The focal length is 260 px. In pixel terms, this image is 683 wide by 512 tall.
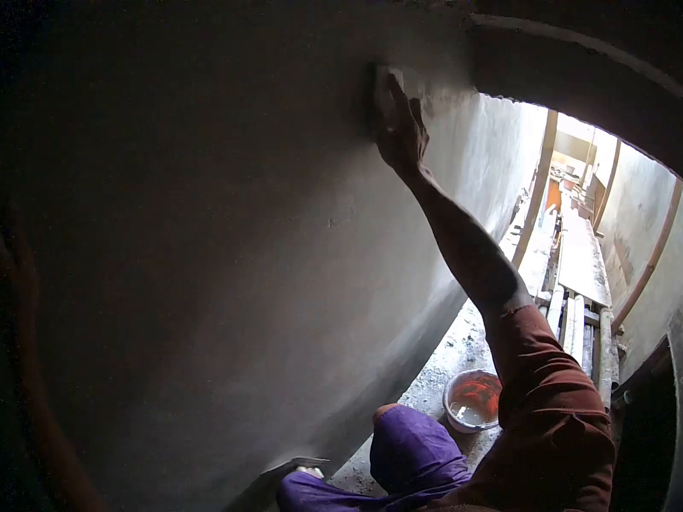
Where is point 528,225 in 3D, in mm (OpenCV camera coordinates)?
(928, -163, 1064)

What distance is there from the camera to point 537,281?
1280 mm

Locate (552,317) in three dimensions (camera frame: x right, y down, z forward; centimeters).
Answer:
(103.1, 29.6, 96.0)

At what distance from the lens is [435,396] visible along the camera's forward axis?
0.857 m

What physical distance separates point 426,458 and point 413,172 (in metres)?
0.597

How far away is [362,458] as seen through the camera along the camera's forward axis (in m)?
0.686

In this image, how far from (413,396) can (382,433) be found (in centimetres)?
39.8

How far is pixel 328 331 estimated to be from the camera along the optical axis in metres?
0.568

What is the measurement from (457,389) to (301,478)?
613mm

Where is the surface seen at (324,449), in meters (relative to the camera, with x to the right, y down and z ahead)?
(-0.081, 0.755, 0.824)

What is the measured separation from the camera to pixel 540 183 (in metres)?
0.963

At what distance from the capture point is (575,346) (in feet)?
2.507

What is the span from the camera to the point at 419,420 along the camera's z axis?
55.5cm

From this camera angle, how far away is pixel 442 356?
1007mm

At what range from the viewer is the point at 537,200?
102.0 cm
